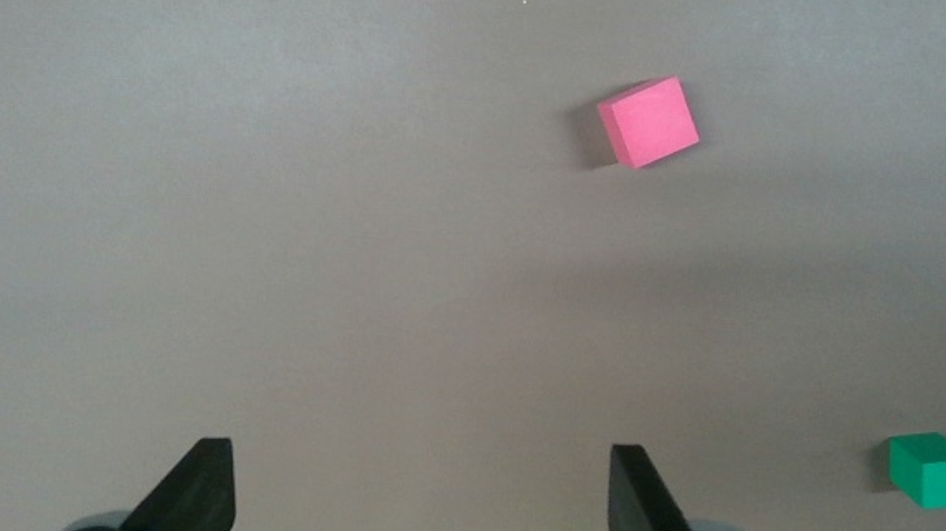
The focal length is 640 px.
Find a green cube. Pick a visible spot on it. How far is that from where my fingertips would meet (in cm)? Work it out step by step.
Where the fingertips would meet: at (422, 479), depth ≈ 16.4 cm
Green cube: at (931, 470), depth ≈ 60.5 cm
Forward = object depth - fingertip depth = 60.5 - 16.4 = 44.1 cm
Right of the fingertips ≈ 45.8 cm
Down from the fingertips ≈ 16.0 cm
Distance = √(forward² + right² + down²) = √(44.1² + 45.8² + 16.0²) = 65.6 cm
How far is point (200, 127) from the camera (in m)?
0.60
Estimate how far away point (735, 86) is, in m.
0.58
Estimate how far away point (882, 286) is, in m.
0.62
